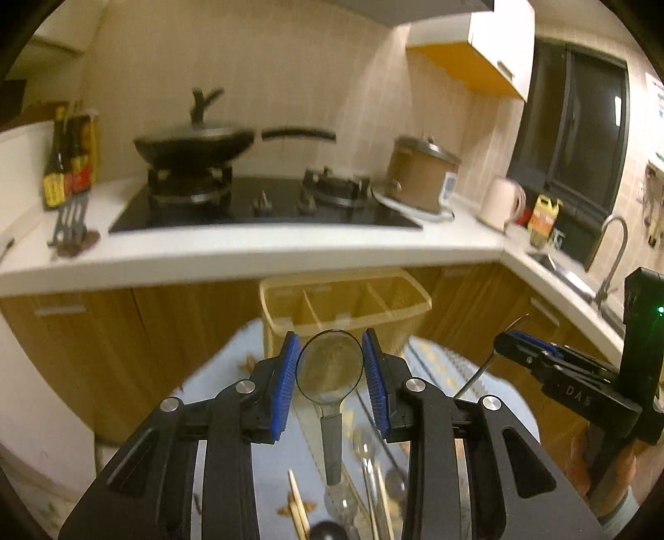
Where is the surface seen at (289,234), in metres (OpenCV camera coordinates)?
(-0.072, -0.072, 0.437)

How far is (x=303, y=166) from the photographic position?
908 millimetres

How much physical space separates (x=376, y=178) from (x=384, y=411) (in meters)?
1.119

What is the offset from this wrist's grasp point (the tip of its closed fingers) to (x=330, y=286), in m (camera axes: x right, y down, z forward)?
(-0.001, -0.023, 0.161)

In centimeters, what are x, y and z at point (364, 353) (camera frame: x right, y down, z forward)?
(1.4, 3.4, 10.6)

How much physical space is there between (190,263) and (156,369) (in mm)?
291

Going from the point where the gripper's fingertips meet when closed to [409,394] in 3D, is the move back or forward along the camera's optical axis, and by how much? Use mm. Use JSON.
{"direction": "back", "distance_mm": 58}

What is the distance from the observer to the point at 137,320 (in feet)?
1.157

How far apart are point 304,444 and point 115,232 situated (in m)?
0.441

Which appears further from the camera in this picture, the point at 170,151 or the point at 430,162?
the point at 430,162

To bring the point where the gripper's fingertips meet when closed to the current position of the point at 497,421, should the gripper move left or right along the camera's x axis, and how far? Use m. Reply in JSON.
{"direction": "right", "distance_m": 0.050}

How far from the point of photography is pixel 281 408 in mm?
77

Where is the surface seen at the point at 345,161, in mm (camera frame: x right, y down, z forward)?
(57, -462, 966)

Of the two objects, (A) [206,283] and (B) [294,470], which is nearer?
(B) [294,470]

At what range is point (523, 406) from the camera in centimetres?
32.5

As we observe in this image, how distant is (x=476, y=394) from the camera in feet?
1.107

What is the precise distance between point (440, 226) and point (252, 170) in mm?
668

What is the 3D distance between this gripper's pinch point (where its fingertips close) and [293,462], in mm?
201

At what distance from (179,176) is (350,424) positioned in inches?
23.74

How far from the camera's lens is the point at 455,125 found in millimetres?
1064

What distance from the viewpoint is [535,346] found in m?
0.141

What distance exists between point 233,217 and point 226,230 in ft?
0.177

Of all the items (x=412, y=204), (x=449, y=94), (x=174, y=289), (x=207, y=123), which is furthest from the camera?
(x=449, y=94)

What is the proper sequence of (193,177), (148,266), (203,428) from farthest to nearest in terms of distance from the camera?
(193,177) > (148,266) > (203,428)

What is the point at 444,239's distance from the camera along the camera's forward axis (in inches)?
24.32

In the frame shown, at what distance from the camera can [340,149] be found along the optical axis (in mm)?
927
